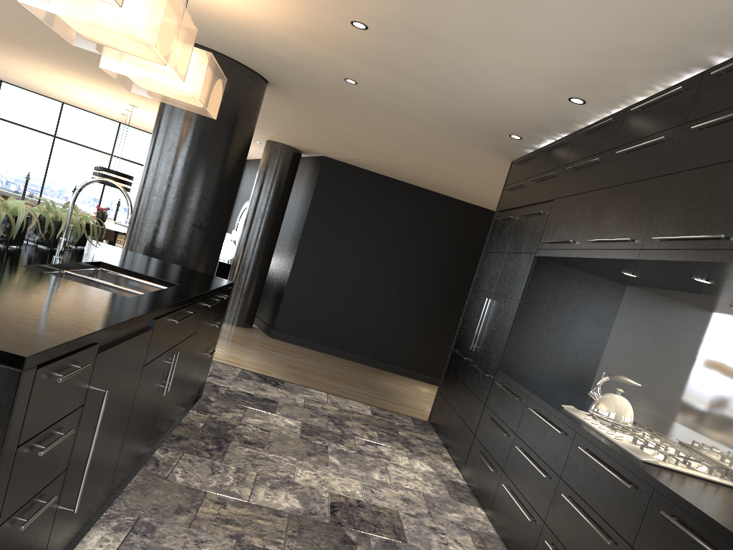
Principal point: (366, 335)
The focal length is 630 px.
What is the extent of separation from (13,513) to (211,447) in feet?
6.64

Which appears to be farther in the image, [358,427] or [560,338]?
[358,427]

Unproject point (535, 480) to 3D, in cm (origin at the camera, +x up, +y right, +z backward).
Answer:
(-75, 88, -328)

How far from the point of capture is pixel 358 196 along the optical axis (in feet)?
29.9

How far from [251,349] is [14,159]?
814 cm

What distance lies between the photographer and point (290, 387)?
5.58m

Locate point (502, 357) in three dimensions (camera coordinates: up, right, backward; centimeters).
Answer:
(-15, 95, -442)

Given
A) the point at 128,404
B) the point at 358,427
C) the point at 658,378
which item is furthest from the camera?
the point at 358,427

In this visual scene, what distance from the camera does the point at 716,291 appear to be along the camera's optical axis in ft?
10.4

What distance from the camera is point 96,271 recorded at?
10.8ft

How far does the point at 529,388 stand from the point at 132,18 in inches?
111

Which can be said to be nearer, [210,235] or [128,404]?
[128,404]

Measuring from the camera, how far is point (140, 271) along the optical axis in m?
3.39

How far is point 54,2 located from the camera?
2.48 m

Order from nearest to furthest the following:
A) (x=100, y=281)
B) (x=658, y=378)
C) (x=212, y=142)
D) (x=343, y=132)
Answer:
(x=100, y=281) → (x=658, y=378) → (x=212, y=142) → (x=343, y=132)

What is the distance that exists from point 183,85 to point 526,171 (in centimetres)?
287

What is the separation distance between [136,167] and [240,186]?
2.59m

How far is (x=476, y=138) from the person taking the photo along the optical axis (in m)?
5.35

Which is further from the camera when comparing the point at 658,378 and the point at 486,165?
the point at 486,165

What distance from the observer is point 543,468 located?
127 inches

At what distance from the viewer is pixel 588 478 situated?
2.77 meters

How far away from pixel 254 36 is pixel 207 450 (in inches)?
113

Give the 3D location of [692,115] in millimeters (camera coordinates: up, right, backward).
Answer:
(971, 1441, -2792)
